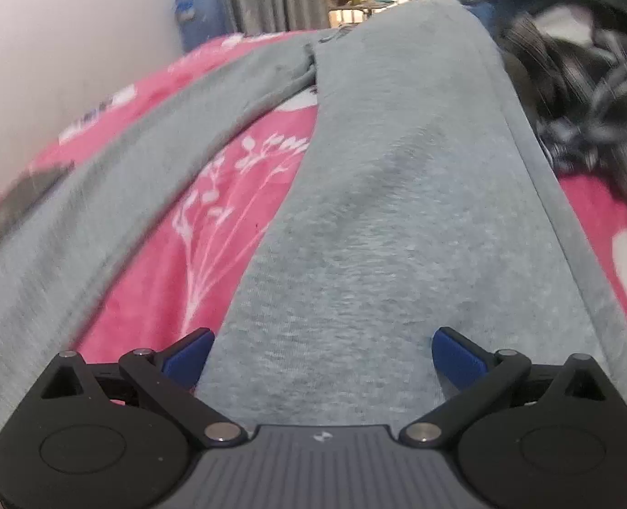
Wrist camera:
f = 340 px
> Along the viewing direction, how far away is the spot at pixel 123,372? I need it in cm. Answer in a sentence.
Relative to the camera, the spot at pixel 123,372 sits at a depth of 8.1 centimetres.
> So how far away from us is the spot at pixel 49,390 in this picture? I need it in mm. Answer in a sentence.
From where the picture was taken, the spot at pixel 49,390 is about 66 millimetres away.
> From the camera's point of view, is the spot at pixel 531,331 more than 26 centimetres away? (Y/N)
N
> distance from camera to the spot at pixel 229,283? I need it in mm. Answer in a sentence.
The depth of the spot at pixel 229,283 is 183 millimetres.
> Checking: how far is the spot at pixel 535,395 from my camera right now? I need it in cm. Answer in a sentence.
The distance between the lens and the spot at pixel 535,395 is 7.7 centimetres.
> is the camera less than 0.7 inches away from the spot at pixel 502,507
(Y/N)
N
